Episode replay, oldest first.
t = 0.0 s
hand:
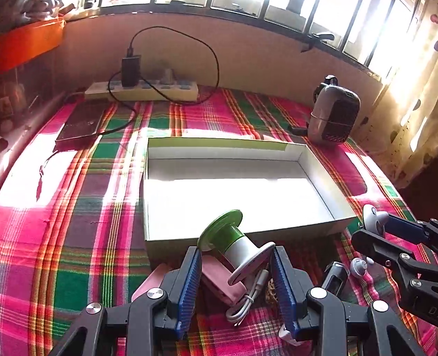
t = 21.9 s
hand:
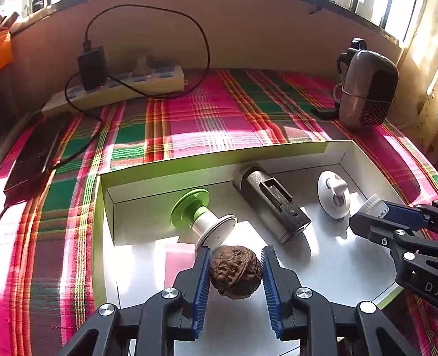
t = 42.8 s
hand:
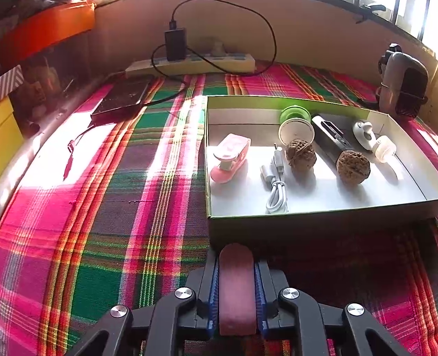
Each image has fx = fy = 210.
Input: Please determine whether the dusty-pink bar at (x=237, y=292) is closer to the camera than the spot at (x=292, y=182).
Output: yes
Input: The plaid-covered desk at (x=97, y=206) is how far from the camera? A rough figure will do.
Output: The depth is 156mm.
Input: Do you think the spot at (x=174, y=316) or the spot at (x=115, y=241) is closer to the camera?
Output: It looks like the spot at (x=174, y=316) is nearer.
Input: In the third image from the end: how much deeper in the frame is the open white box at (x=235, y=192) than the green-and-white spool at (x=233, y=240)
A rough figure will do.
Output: I'd say 149mm.
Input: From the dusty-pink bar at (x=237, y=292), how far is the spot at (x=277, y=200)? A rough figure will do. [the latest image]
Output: I'd say 82mm.
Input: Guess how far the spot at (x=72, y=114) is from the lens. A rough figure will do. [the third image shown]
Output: Estimated at 286mm.
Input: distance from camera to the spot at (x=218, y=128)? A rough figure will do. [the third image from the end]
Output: Somewhere near 372mm.
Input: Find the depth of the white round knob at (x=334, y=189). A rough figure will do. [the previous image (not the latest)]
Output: It's about 158mm away.
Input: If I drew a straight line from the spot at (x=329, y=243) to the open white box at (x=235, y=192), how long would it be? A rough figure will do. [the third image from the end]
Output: They're about 135mm apart.
